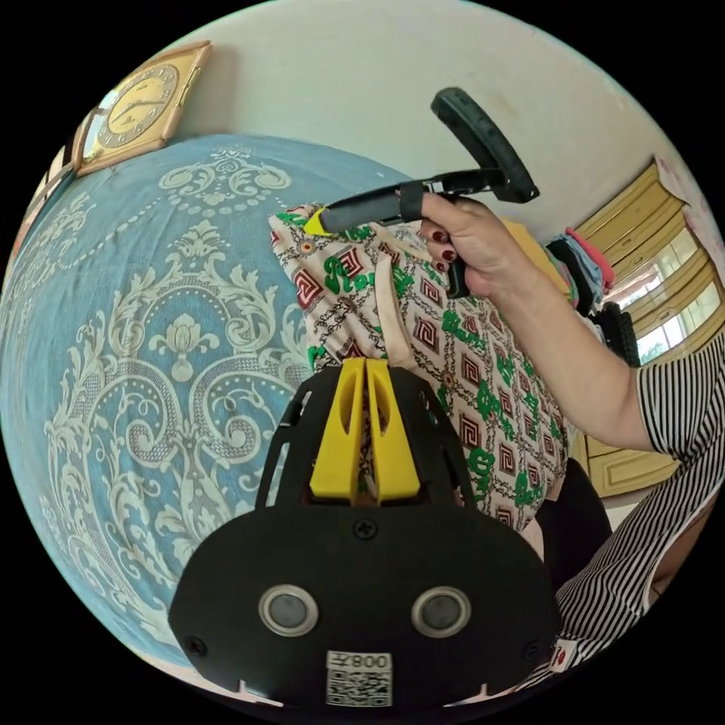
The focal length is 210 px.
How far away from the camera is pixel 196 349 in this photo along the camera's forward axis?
7.57 inches

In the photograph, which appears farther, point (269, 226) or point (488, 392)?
point (488, 392)

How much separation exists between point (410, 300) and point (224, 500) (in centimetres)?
40.2

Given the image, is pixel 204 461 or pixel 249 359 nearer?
pixel 204 461

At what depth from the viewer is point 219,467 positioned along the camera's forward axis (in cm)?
16.4

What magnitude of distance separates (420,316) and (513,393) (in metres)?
0.306

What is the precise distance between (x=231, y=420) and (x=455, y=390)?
33.0 centimetres

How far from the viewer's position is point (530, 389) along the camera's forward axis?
1.614ft

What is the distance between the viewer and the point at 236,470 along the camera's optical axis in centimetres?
17.0

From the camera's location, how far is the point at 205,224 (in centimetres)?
24.3

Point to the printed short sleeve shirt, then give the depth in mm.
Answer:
(468, 370), 381 mm

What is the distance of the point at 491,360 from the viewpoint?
432mm

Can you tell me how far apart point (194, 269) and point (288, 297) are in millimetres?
148

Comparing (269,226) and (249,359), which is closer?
(249,359)

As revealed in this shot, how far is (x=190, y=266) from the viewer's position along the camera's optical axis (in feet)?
0.705

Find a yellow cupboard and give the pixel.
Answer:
[642, 226]

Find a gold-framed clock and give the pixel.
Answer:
[140,106]

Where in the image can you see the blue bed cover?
(151, 302)

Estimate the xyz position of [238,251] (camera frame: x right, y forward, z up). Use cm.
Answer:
(-19.6, 25.7, 17.6)

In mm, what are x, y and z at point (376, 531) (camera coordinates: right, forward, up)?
(2, 46, -43)

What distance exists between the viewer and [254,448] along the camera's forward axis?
0.188 m
